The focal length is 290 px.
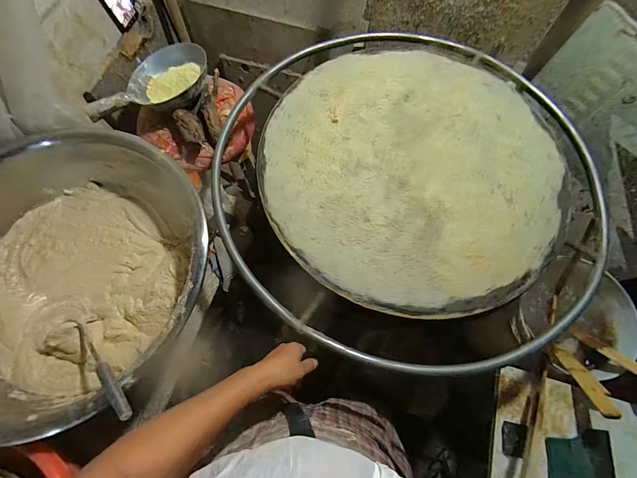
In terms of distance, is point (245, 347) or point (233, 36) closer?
point (233, 36)

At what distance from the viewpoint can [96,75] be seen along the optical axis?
2.809 ft

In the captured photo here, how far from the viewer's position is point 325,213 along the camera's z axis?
57.3cm

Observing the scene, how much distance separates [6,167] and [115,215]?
235 mm

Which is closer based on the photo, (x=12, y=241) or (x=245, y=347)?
(x=12, y=241)

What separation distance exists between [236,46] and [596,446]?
58.51 inches

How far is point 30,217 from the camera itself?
0.723 meters

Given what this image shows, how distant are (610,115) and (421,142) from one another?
0.541 metres

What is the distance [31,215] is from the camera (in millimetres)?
726

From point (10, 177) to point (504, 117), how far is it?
1.137 meters

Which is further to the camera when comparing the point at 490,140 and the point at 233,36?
the point at 233,36

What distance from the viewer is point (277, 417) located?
47.8cm

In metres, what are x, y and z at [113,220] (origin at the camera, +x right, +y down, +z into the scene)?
(-0.506, -0.047, 0.728)

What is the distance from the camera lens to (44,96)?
25.95 inches

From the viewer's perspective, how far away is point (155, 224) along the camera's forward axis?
751 millimetres

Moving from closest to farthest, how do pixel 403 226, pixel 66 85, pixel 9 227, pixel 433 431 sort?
pixel 403 226 < pixel 9 227 < pixel 66 85 < pixel 433 431

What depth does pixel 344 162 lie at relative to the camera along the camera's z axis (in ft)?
2.007

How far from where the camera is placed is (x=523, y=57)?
2.558 ft

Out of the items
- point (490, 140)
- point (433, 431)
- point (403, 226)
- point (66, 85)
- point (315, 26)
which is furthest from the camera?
point (433, 431)

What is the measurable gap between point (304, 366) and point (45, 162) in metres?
0.775

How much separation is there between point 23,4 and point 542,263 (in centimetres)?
110.6

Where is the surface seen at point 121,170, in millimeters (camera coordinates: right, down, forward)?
(-498, -172, 742)

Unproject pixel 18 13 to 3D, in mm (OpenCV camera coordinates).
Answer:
(-583, -438, 572)
